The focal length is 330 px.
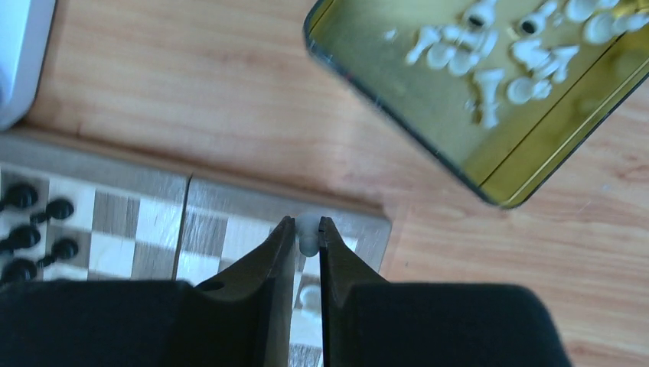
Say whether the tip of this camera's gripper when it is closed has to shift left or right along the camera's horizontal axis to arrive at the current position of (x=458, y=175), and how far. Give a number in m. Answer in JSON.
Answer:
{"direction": "right", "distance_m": 0.092}

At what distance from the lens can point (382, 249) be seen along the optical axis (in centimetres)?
23.9

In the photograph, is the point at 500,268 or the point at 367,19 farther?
the point at 500,268

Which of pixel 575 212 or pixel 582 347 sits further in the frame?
pixel 582 347

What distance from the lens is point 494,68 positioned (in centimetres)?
22.6

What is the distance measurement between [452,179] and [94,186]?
255mm

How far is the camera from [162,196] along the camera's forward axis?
0.220 metres

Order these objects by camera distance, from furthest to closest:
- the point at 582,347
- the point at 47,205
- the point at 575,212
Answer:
1. the point at 582,347
2. the point at 575,212
3. the point at 47,205

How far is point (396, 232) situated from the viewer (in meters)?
0.263

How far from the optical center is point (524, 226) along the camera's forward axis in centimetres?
26.6

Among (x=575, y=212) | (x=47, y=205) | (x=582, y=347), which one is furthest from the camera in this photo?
(x=582, y=347)

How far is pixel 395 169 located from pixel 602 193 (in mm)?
171

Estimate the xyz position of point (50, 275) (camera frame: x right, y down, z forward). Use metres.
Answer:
(-0.192, 0.067, 0.232)

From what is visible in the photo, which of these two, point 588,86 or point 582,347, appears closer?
point 588,86

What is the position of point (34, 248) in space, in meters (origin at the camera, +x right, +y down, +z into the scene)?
(-0.199, 0.047, 0.226)

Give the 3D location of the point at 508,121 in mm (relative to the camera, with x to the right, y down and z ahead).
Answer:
(137, -44, 239)

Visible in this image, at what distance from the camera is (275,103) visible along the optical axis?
9.24 inches

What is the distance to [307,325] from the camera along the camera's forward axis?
0.826 feet

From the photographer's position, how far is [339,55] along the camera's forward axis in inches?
8.84

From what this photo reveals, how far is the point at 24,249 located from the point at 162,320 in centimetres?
27.4

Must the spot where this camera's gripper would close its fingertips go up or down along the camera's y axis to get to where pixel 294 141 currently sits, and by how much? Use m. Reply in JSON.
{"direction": "up", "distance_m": 0.049}

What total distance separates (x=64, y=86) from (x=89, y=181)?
7.1cm

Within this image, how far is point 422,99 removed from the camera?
233 mm

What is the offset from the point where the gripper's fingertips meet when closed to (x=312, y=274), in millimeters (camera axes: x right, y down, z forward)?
(-1, 48, 92)

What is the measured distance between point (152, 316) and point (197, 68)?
22.7 centimetres

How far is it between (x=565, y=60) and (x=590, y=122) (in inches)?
2.02

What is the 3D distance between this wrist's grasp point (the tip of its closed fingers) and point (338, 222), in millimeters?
85
